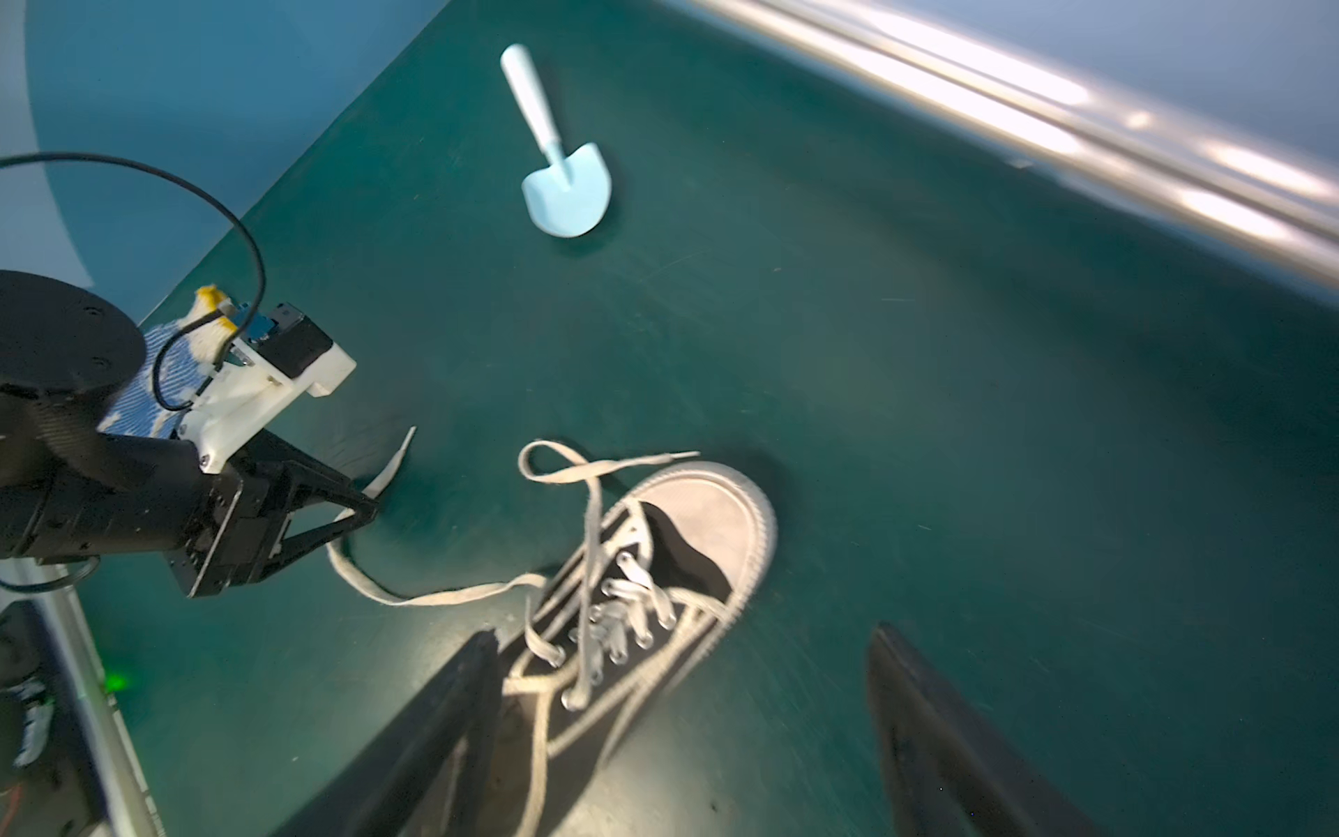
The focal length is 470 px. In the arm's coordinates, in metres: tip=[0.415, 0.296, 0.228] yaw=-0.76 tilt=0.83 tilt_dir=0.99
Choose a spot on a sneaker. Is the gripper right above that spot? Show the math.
Sneaker: pixel (639, 608)
Going straight down, the gripper lands at: (731, 595)
Offset right in the picture ≈ -0.049 m
Offset up in the picture ≈ -0.005 m
Picture right, in the arm's axes = (cos(yaw), sin(yaw)) = (cos(-0.76), sin(-0.76)) = (0.725, -0.689)
Picture up, in the arm's axes = (-sin(yaw), cos(yaw)) = (0.689, 0.725)
Move = offset right × picture right + offset up × picture up = -0.049 × (0.725, -0.689) + (-0.005) × (0.689, 0.725) = (-0.039, 0.030) m
New position = tip + move = (0.415, 0.296) + (-0.039, 0.030) = (0.376, 0.326) m
Distance to move = √((-0.039)² + 0.030²) = 0.049 m
Lined up (within 0.02 m)? 0.049 ≥ 0.02, so no
